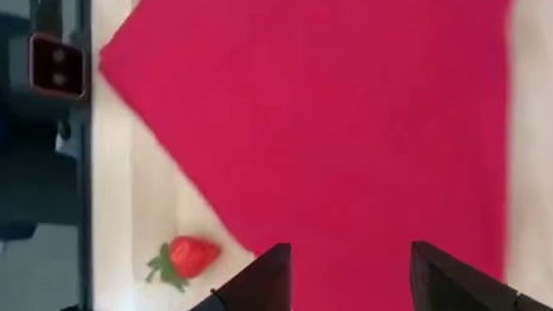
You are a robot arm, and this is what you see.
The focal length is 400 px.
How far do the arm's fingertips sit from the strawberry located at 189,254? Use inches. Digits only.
7.9

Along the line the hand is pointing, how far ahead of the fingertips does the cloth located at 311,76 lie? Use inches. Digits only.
7.3

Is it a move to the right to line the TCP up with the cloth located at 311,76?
No.

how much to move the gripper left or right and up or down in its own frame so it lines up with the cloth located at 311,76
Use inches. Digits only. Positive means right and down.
-0.4, -1.3

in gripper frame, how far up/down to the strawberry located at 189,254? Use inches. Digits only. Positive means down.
3.4

